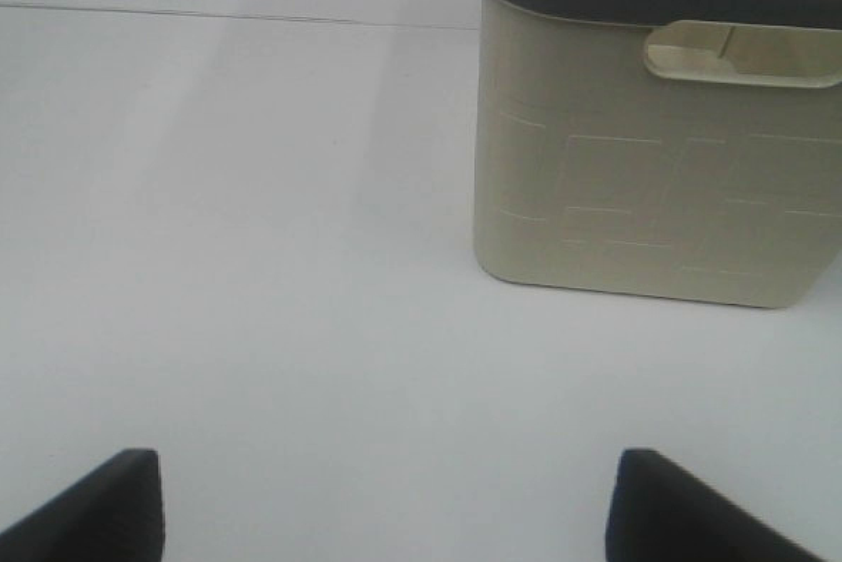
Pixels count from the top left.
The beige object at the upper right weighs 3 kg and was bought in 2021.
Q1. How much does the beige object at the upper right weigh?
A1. 3 kg

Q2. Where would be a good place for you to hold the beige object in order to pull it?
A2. By its handle opening

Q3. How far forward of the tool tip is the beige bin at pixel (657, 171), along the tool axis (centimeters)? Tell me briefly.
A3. Close to 27 centimetres.

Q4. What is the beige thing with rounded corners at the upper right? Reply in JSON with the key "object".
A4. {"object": "plastic bin"}

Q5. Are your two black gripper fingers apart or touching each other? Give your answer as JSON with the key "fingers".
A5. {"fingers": "apart"}

